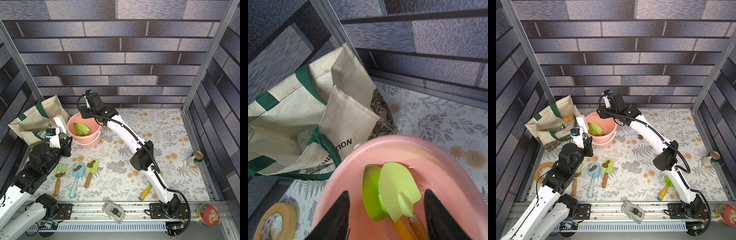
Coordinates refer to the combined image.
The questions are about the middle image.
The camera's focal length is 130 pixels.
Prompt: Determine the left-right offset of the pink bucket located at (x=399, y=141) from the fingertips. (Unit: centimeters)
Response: Roughly 1.8 cm right.

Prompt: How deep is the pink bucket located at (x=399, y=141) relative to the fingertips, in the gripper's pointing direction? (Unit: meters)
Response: The pink bucket located at (x=399, y=141) is 0.095 m ahead.

